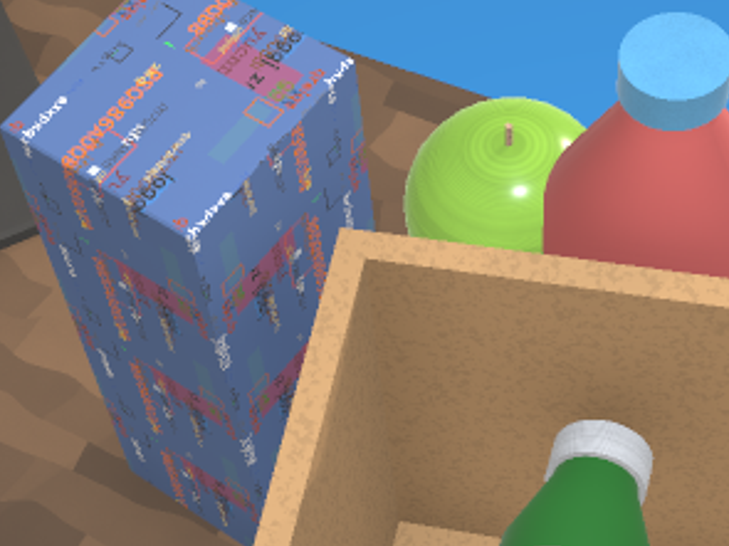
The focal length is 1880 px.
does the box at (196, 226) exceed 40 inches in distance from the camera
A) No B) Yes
A
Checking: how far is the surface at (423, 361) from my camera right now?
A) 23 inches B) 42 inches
A
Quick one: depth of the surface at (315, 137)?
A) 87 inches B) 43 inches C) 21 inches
C
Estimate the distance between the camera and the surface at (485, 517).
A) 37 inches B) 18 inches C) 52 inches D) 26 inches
D
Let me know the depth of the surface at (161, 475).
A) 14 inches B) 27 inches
B
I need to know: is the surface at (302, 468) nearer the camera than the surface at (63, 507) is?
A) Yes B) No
A
